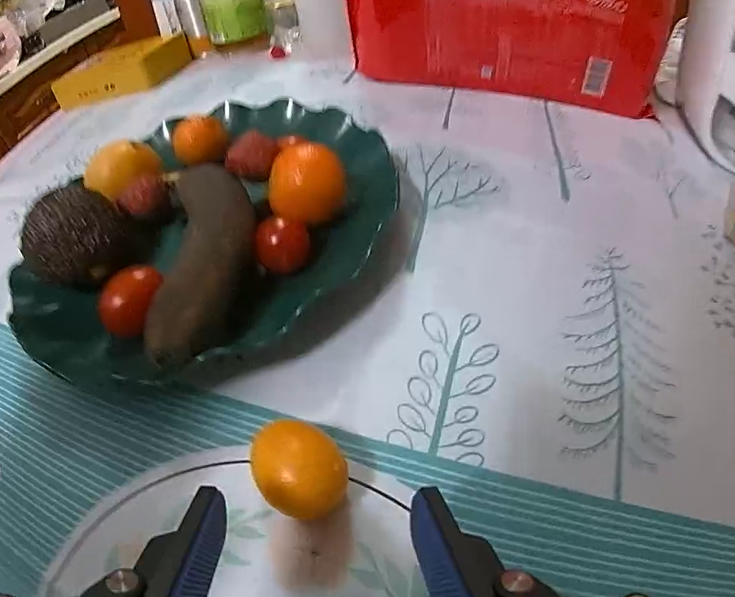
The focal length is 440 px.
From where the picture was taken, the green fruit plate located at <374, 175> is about 236 mm away.
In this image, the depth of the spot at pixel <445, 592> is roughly 76 mm.
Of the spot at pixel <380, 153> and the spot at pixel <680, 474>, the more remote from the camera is the spot at pixel <380, 153>.
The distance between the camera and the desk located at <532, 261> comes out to 219 mm.
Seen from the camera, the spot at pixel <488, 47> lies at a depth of 319 mm.
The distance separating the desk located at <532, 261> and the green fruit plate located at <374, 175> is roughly 95 mm.
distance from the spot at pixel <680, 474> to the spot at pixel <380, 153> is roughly 223 mm
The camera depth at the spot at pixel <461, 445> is 159 mm.
